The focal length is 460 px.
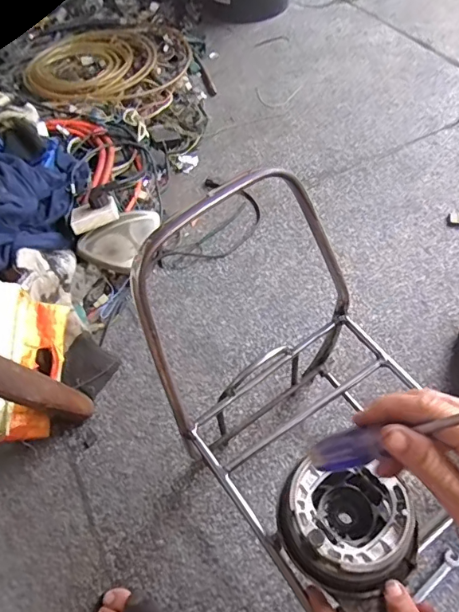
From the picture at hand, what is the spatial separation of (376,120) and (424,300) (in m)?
0.54

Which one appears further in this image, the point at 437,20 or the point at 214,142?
the point at 437,20

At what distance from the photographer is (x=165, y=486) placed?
68.3 centimetres

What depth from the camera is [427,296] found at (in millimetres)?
835

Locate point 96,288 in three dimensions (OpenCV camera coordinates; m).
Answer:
(-0.258, -0.033, 0.891)

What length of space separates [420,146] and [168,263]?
0.65 m

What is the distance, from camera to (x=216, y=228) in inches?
38.52

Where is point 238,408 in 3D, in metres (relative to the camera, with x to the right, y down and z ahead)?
(0.015, 0.165, 0.744)

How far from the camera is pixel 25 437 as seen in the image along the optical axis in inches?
27.73

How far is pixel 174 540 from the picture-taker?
64.3 cm

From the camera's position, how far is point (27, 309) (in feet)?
2.50

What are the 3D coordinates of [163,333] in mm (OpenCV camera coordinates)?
(-119, 50, 835)

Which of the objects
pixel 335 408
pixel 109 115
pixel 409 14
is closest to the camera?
pixel 335 408

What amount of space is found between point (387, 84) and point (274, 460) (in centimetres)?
103.8

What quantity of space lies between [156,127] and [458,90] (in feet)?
2.54

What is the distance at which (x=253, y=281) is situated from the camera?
888mm

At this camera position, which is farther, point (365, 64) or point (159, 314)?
point (365, 64)

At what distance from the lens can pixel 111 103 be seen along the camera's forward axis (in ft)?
3.89

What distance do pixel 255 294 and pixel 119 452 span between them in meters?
0.37

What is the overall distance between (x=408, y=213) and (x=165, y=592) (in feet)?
2.65

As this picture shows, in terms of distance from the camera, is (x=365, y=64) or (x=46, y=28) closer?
(x=365, y=64)

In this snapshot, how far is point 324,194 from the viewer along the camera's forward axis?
3.282ft

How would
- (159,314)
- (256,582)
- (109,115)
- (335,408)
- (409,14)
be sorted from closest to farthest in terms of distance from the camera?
(256,582)
(335,408)
(159,314)
(109,115)
(409,14)
